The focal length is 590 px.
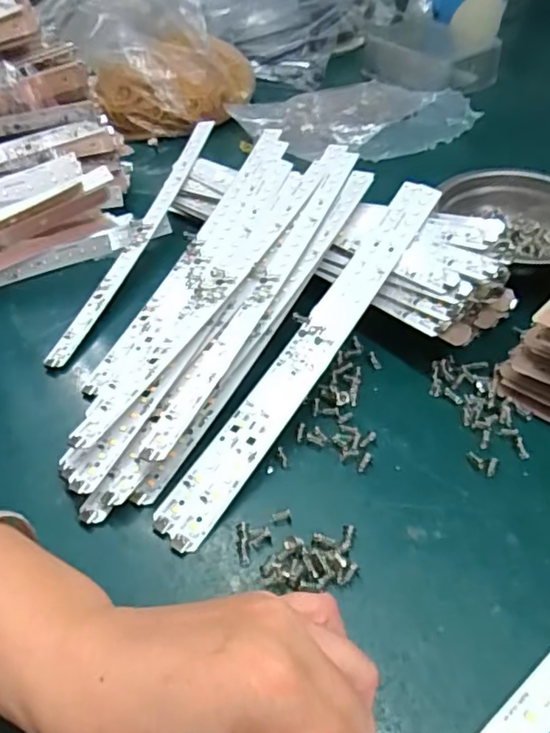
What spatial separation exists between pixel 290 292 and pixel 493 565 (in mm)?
200

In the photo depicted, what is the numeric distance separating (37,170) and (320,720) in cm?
46.0

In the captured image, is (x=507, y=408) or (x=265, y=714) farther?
(x=507, y=408)

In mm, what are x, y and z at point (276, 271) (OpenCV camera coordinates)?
(1, -63, 390)

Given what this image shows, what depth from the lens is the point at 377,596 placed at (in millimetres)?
282

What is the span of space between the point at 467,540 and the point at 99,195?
14.56 inches

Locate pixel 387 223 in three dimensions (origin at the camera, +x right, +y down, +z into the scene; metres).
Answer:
(0.076, -0.096, 0.401)

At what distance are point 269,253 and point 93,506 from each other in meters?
0.201

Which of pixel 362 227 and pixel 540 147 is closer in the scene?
pixel 362 227

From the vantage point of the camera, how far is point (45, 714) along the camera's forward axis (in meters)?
0.189

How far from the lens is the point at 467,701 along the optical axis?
9.78 inches

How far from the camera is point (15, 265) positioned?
452mm

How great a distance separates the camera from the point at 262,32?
779mm

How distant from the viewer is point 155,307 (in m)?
0.415

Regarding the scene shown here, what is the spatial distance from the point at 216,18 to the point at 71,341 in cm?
53.4

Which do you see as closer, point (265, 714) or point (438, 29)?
point (265, 714)

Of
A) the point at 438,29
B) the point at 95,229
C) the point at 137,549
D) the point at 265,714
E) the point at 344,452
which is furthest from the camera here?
the point at 438,29

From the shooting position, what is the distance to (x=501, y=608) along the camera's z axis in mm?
276

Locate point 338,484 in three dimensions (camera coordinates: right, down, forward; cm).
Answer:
(3.5, 6.5, 32.7)

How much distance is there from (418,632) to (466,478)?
9.1cm

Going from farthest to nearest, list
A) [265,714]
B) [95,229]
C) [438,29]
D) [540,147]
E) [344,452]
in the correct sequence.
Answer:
[438,29] → [540,147] → [95,229] → [344,452] → [265,714]

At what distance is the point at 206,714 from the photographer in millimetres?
178

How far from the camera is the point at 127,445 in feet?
1.076
